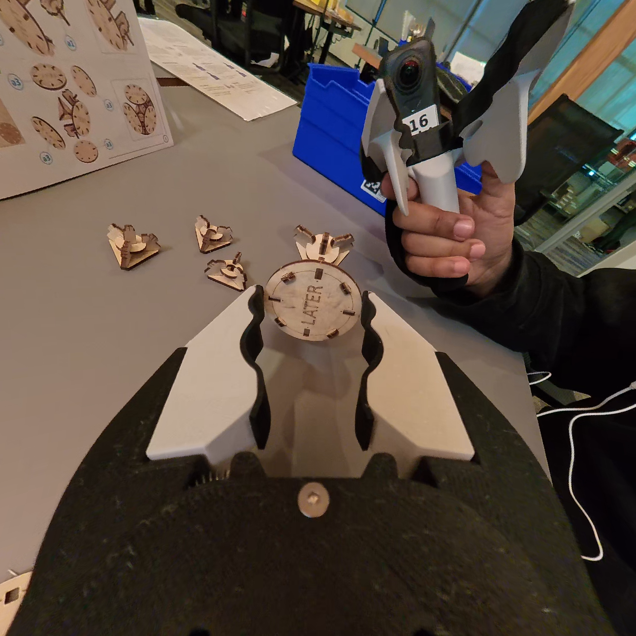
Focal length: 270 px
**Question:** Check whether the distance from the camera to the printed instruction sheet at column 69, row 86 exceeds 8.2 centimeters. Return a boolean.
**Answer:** True

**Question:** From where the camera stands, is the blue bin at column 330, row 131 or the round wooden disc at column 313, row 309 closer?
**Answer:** round wooden disc

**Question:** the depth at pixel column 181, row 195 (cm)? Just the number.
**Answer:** 24.6

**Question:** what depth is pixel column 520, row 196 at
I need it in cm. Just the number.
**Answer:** 176.8

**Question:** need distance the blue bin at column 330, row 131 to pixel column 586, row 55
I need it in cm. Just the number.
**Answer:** 260.8

